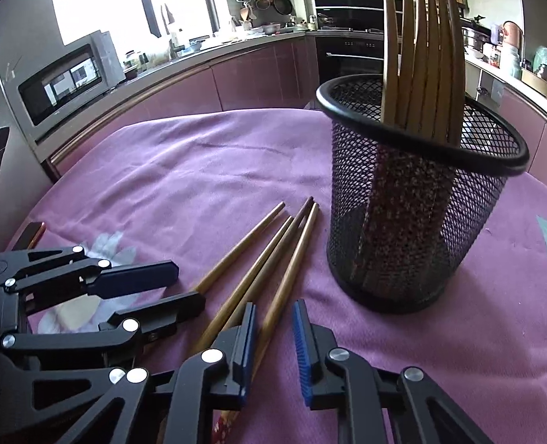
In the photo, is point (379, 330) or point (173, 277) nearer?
point (379, 330)

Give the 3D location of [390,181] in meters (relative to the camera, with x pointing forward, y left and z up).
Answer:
(0.069, -0.036, 0.013)

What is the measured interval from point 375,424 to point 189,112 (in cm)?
93.5

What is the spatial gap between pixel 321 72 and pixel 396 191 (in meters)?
2.237

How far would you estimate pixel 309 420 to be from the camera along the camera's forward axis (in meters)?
0.080

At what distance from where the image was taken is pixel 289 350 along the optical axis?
4.18 inches

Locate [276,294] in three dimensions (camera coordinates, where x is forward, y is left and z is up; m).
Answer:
(0.126, -0.002, -0.038)

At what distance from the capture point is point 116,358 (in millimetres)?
69

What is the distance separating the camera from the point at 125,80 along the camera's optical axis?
27.70 inches

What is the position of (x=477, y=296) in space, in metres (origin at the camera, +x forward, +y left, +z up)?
(0.103, -0.120, -0.039)

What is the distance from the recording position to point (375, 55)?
1.545 metres

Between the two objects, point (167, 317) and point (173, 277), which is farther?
point (173, 277)

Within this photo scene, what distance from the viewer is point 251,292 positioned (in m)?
0.128

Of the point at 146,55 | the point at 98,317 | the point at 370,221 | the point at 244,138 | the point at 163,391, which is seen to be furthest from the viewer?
the point at 146,55

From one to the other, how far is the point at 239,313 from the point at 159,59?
1.486 metres

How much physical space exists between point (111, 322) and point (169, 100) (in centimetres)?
80.3

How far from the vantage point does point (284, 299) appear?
0.124 meters

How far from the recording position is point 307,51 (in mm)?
1731

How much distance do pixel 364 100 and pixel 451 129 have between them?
0.043m

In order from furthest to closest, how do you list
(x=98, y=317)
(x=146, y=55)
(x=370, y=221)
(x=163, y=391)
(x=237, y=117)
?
(x=146, y=55)
(x=237, y=117)
(x=98, y=317)
(x=370, y=221)
(x=163, y=391)

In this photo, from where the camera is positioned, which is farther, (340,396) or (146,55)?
(146,55)

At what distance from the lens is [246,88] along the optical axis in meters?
1.107

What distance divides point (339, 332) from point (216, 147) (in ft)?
0.728
